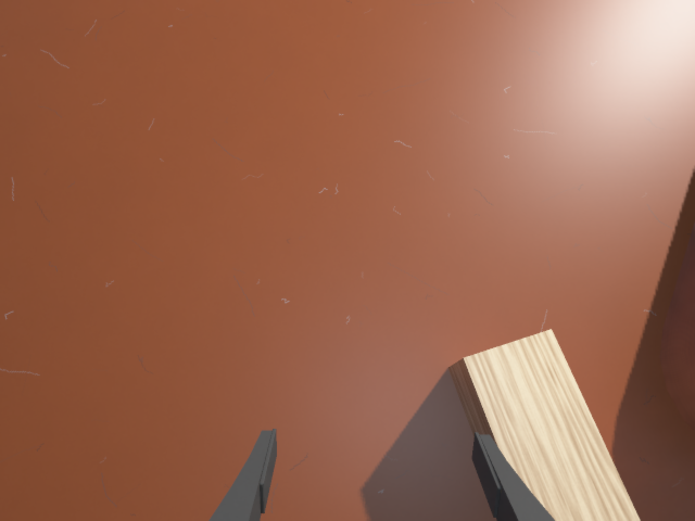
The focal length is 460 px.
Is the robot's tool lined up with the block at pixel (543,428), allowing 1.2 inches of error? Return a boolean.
false
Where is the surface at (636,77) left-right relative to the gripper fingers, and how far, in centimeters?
My estimate is 13.9 centimeters to the right.
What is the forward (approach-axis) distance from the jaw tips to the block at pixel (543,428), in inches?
0.6 inches ahead.
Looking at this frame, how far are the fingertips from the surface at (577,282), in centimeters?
Close to 12.3 centimeters.
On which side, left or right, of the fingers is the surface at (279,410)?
Left, no doubt.
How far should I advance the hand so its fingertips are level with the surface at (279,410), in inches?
Around 2.1 inches to go.
